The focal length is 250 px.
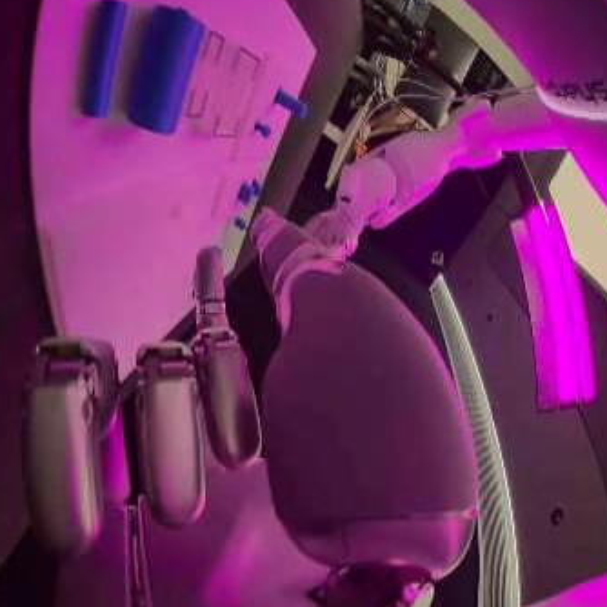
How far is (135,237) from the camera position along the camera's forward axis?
178mm

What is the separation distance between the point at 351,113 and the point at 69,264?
178.7 cm

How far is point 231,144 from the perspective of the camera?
259 mm

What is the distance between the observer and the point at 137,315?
9.22 inches

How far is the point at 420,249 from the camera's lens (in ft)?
9.49

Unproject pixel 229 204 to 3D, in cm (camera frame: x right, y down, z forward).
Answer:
(-10.7, -12.0, 34.4)

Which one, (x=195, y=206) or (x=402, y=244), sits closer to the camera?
(x=195, y=206)

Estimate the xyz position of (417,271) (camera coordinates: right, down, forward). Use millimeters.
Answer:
(1453, -331, 2981)

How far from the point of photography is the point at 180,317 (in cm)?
37.4

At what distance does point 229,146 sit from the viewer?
0.845 feet

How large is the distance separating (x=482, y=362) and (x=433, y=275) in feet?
4.25

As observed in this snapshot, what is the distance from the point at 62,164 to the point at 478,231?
343.3cm

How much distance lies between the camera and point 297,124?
449 mm

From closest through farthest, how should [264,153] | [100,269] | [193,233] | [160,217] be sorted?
[100,269] → [160,217] → [193,233] → [264,153]

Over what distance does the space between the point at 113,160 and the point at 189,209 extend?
125 mm

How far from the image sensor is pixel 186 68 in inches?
4.27

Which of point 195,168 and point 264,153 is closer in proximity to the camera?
point 195,168
